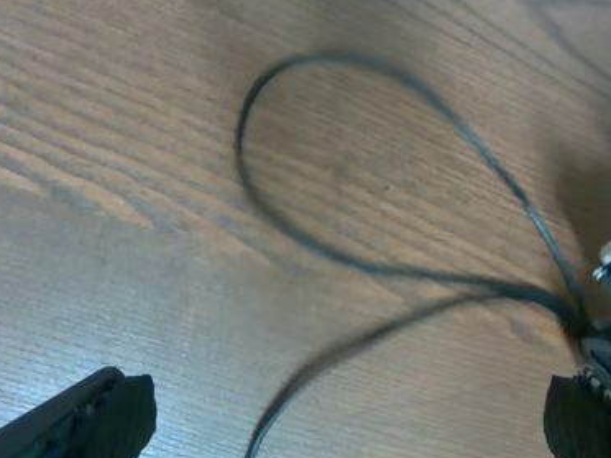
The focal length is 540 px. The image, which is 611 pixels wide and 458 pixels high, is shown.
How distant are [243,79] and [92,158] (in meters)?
0.101

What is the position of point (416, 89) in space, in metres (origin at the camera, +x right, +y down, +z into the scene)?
(0.077, -0.096, 0.360)

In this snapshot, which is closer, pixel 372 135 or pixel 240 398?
pixel 240 398

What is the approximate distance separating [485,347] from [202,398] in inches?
7.28

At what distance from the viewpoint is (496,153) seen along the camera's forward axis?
368 mm

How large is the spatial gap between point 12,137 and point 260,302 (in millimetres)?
168

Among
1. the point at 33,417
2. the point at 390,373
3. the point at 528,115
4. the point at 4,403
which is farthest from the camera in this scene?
the point at 528,115

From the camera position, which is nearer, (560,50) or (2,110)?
(2,110)

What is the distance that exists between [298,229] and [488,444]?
0.191 m

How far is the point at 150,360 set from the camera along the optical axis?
1.034 feet

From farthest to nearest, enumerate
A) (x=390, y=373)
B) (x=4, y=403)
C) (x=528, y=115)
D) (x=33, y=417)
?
1. (x=528, y=115)
2. (x=390, y=373)
3. (x=4, y=403)
4. (x=33, y=417)

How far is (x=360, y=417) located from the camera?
334mm

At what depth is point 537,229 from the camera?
1.212 feet

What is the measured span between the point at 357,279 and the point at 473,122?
140 millimetres

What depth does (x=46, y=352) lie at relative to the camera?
0.305m

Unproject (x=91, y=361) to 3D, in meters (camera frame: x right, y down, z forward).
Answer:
(-0.118, 0.074, 0.309)

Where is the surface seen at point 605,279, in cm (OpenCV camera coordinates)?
(16.6, 2.8, 28.1)

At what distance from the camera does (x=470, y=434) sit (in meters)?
0.347

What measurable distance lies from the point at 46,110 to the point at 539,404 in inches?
14.36

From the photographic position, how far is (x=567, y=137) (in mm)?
380

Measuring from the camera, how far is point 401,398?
0.341 m

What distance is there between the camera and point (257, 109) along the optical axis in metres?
0.338

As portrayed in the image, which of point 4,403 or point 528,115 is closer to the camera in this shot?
point 4,403
